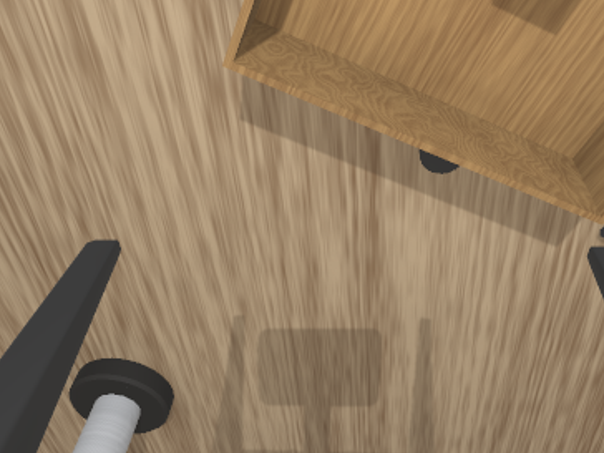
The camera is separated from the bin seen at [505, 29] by 11.7 inches.
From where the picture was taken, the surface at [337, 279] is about 17.0 inches away.
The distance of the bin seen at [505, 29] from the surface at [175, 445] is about 20.1 inches.
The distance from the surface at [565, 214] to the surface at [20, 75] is 13.9 inches.
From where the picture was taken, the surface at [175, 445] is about 23.9 inches away.
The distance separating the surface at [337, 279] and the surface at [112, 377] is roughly 8.8 inches.
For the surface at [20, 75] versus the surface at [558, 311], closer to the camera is the surface at [20, 75].
